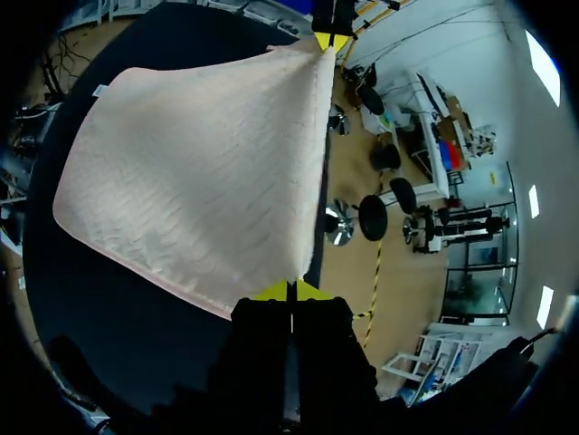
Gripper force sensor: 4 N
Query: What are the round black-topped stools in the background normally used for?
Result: Sitting on
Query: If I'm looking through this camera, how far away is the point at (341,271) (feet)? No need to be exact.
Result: 5
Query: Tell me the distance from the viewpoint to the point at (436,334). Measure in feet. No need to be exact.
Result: 7
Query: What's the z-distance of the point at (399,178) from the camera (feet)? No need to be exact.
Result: 3
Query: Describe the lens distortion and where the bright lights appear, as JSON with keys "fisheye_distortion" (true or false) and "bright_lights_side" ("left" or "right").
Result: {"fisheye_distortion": true, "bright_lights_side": "right"}
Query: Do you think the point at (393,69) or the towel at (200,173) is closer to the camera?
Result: towel at (200,173)
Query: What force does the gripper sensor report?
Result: 4 N
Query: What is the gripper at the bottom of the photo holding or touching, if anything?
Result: It is gripping a corner of a pale pink cloth.
